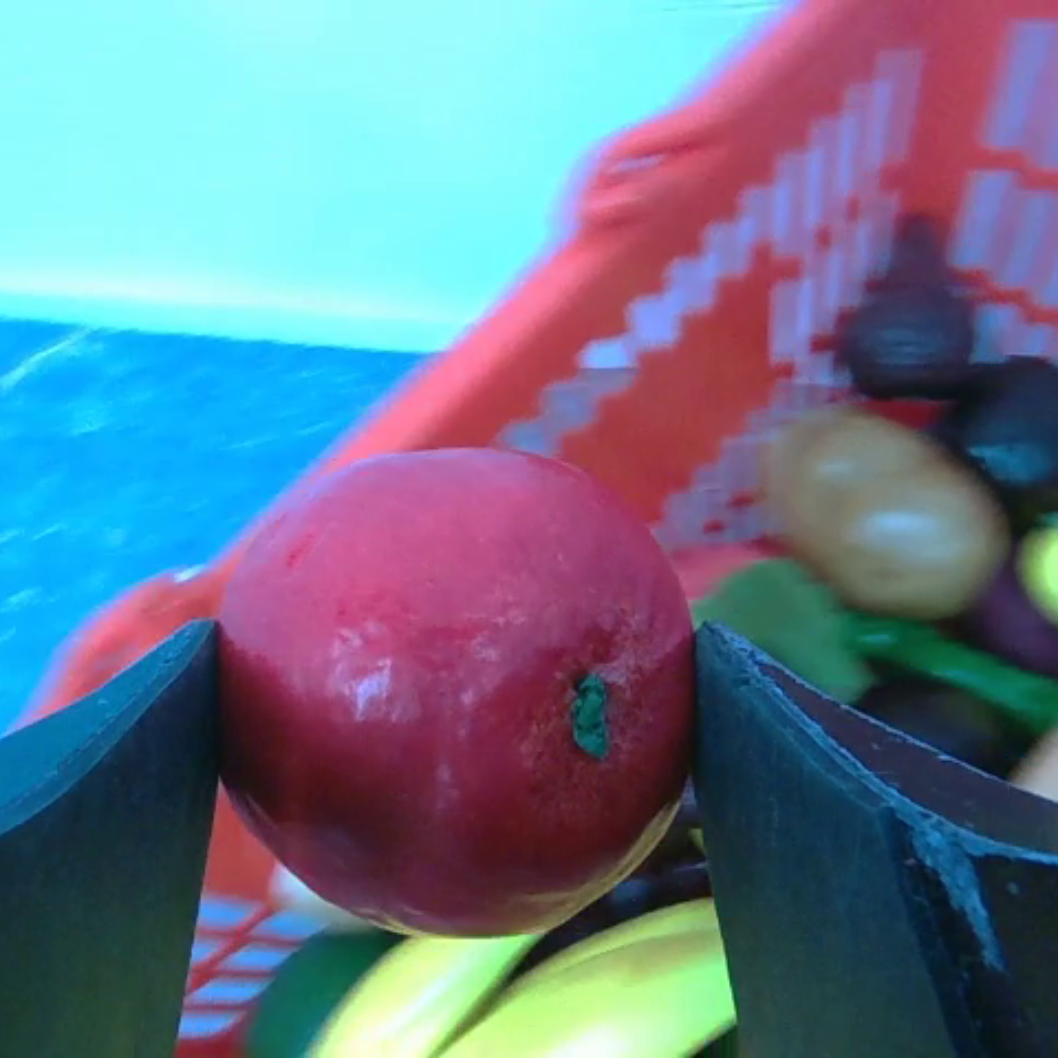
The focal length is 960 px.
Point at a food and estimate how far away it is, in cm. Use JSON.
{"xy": [457, 629], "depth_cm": 11.6}
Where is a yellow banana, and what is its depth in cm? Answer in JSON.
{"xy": [430, 981], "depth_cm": 24.4}
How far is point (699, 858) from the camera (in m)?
0.27
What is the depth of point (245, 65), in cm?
41.4
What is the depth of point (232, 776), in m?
0.13
